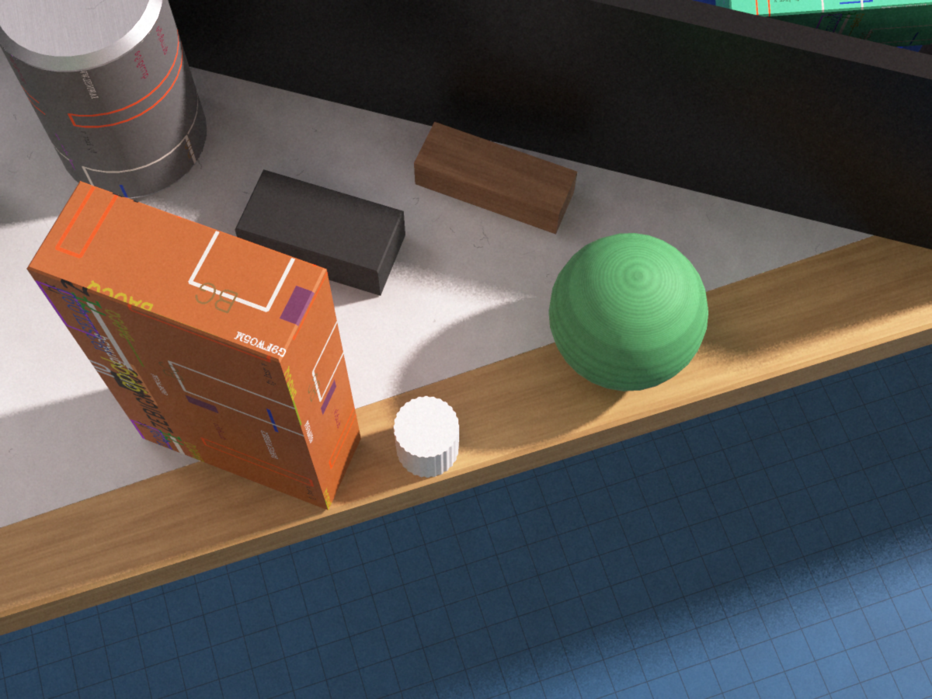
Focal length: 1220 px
Distance from camera: which is greater, the ball at (628, 311) or the block at (495, 177)?
=> the block
I need the actual distance from the ball at (628, 311) to the block at (495, 177), not the on-screen one.
=> 0.118 m
camera to the point at (627, 227) distance pls
=> 0.599 m
Which is nearer to the camera, would you say: the point at (710, 1) or the point at (558, 641)?
=> the point at (710, 1)
Work out how far the box at (325, 229) is from the camera's viewpoint.
=> 0.569 m
How far does the box at (325, 229) sit from the point at (147, 148)?
=> 0.091 m
